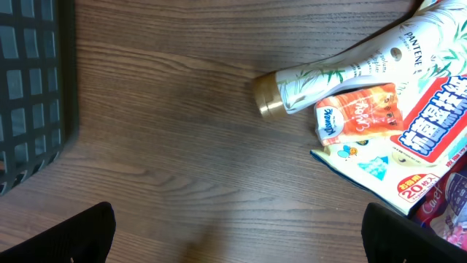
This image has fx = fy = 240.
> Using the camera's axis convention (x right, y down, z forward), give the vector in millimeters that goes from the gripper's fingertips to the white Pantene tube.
158, -102, 104
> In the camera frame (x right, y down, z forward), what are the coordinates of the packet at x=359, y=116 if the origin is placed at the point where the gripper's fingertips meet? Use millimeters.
125, -49, 138
